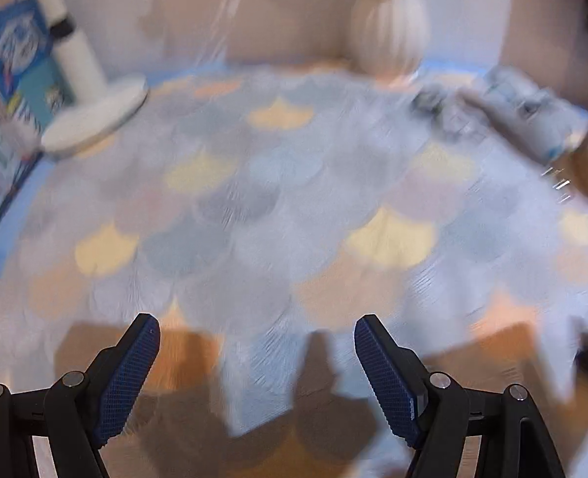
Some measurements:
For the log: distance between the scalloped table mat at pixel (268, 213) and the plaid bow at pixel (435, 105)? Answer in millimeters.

roughly 192 mm

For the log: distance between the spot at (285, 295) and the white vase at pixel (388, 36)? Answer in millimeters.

roughly 266 mm

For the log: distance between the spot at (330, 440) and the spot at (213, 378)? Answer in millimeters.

roughly 64 mm

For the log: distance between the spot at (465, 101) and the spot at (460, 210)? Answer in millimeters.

roughly 156 mm

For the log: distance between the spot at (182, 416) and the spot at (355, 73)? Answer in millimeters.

roughly 351 mm

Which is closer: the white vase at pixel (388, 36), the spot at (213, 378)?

The spot at (213, 378).

